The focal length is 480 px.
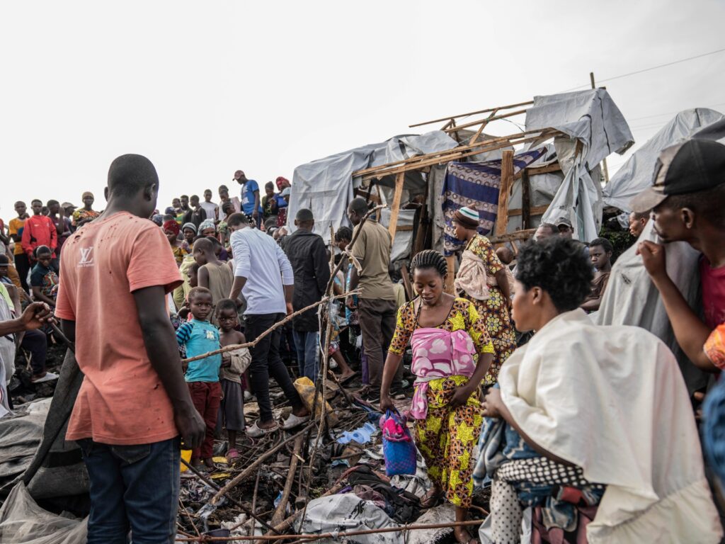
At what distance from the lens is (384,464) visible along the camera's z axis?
452cm

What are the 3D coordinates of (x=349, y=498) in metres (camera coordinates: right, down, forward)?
(-0.10, 1.66, 3.52)

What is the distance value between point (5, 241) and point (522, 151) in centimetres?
1088

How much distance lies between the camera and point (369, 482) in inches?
158

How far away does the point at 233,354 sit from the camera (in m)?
4.99

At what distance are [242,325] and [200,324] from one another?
3.01m

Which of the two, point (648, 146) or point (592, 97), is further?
point (648, 146)

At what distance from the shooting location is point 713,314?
178cm

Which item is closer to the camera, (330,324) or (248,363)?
(330,324)

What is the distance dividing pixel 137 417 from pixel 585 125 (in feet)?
24.9

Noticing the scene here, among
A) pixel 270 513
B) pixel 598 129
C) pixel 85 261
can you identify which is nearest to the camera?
pixel 85 261

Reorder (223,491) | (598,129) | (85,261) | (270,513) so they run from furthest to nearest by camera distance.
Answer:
1. (598,129)
2. (270,513)
3. (223,491)
4. (85,261)

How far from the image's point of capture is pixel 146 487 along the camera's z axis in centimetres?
200

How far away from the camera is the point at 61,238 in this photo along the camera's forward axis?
11867 millimetres

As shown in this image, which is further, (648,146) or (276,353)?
(648,146)

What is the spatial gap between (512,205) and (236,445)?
6143 millimetres

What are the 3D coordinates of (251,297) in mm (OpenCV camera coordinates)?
(-1266, 287, 5496)

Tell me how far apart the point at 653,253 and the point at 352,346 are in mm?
6930

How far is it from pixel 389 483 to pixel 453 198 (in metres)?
5.33

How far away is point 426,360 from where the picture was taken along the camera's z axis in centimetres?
352

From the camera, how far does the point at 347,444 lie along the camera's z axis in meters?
4.97

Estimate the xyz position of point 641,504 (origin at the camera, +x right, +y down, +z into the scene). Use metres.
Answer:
(0.90, 0.75, 1.55)

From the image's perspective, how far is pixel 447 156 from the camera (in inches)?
328
